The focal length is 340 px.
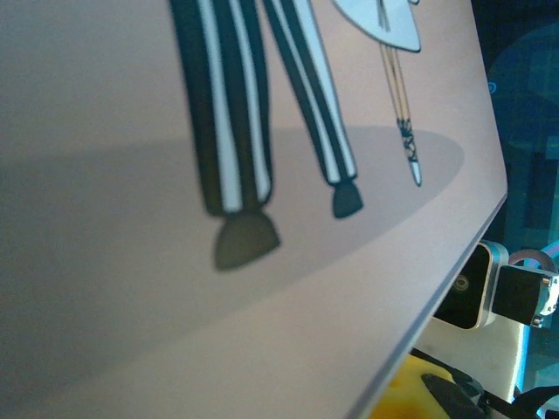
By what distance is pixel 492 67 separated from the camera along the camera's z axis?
524mm

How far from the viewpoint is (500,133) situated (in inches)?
20.85

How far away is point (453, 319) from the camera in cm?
16.1

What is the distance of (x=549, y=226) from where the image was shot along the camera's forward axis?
51.2 cm

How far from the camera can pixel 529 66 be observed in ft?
1.636

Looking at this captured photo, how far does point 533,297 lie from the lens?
146mm

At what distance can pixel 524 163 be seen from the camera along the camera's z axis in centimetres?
51.8

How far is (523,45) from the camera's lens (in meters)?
0.500
